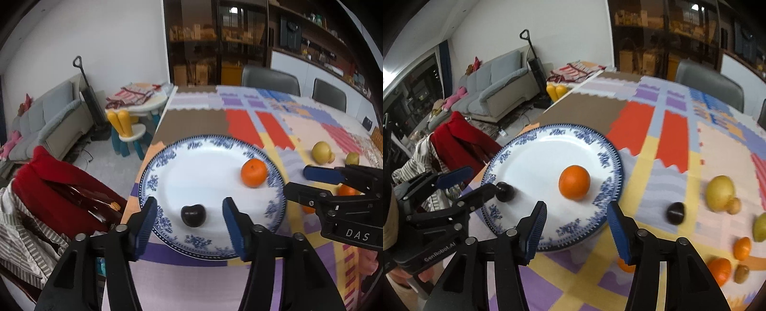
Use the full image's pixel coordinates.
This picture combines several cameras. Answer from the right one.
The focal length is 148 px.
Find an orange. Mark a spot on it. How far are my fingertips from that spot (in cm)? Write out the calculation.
Where the fingertips would meet: at (578, 205), depth ~ 12.9 cm
Orange: at (574, 182), depth ~ 15.6 cm
Forward = object depth - fingertip depth = 15.6 - 12.9 = 2.7 cm
Right of the fingertips ~ -0.3 cm
Down from the fingertips ~ -1.8 cm
Straight-line distance = sqrt(forward**2 + right**2 + down**2) = sqrt(2.7**2 + (-0.3)**2 + (-1.8)**2) = 3.3 cm
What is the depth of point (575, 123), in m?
0.288
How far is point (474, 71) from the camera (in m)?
2.050
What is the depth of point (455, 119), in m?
0.313
